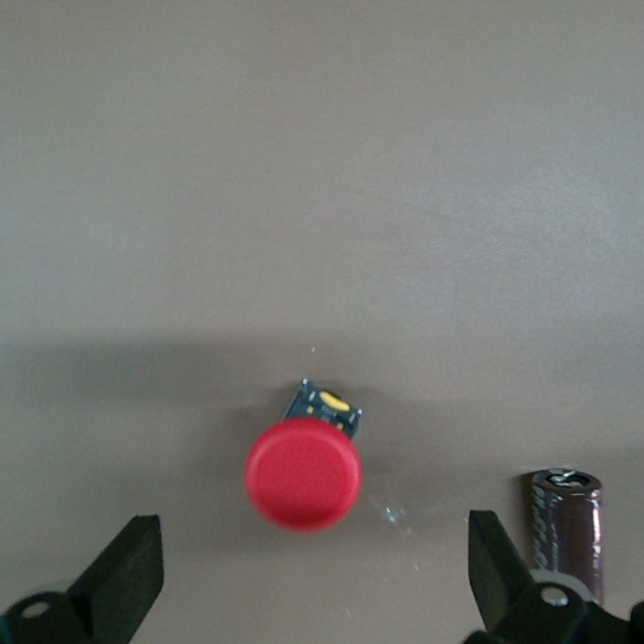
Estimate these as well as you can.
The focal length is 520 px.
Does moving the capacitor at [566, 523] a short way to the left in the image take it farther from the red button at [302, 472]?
no

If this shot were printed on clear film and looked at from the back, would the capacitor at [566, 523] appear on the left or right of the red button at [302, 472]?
left

